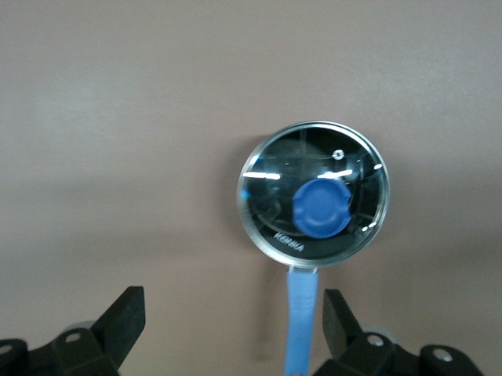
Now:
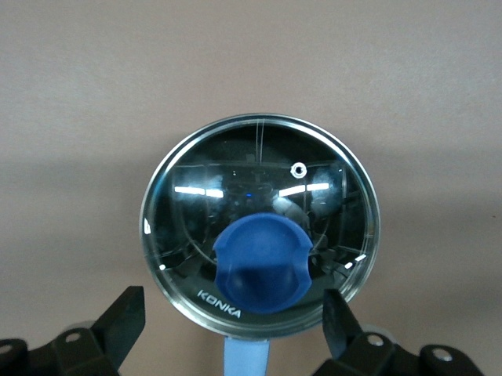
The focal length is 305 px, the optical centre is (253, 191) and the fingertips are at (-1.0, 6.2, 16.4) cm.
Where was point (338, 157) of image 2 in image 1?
[361, 147]
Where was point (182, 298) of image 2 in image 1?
[265, 240]
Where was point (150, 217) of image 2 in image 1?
[246, 188]
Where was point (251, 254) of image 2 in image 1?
[314, 202]
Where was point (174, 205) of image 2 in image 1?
[259, 181]
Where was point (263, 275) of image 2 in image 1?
[322, 215]
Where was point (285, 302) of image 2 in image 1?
[334, 232]
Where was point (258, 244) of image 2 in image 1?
[318, 196]
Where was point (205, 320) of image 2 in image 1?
[278, 255]
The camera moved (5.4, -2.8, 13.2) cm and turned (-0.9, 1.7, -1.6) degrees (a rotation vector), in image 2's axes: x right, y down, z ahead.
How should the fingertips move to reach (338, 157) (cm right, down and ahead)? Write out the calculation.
In image 1: (361, 147)
Lens distortion: small, but the parallax is too slight for a reliable depth
Depth ≈ 21.9 cm
Right of the camera = (x − centre x) × depth / focal length = (338 − 253) × 21.9 / 305 = 6.1 cm
Down from the camera = (y − centre y) × depth / focal length = (157 − 191) × 21.9 / 305 = -2.4 cm
Offset = (right, down, depth) − fingertips = (6.1, -2.4, 21.9) − (-1.0, 6.2, 16.4) = (7.1, -8.6, 5.5) cm
Between the fingers? no
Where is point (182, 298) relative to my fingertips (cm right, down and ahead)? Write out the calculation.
In image 1: (265, 240)
Lens distortion: small
Without the rotation = (265, 240) rotated by (0.9, -1.7, 1.6) degrees = (255, 235)
Disparity in x = 255 − 182 = 73 px
Pixels from centre = 255 − 253 = 2 px
Depth = (focal length × move right − pixels from centre × move ahead) / disparity = (305 × 5.4 − 2 × 13.2) / 73 = (1647 − 26.4) / 73 = 1620.6 / 73 = 22.2 cm
Right of the camera = (x − centre x) × depth / focal length = (182 − 253) × 22.2 / 305 = -5.2 cm
Down from the camera = (y − centre y) × depth / focal length = (298 − 191) × 22.2 / 305 = 7.8 cm
Offset = (right, down, depth) − fingertips = (-5.2, 7.8, 22.2) − (-1.0, 6.2, 16.4) = (-4.2, 1.6, 5.8) cm
Between the fingers? no
